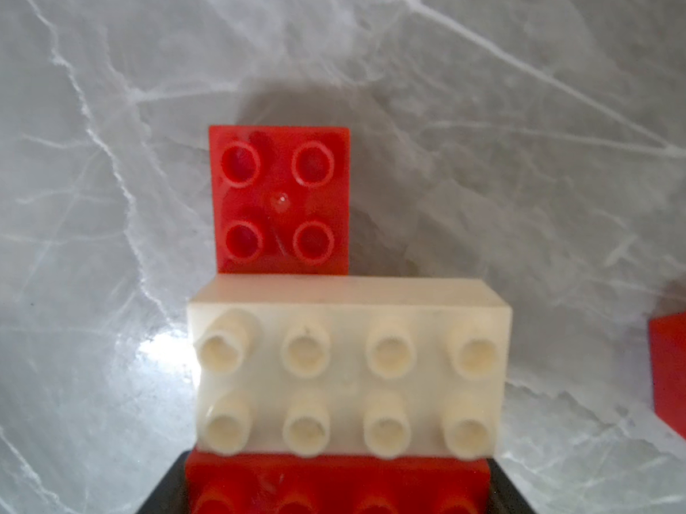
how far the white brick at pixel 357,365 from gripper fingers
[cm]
3.5 cm.
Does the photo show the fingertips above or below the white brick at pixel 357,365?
Below.
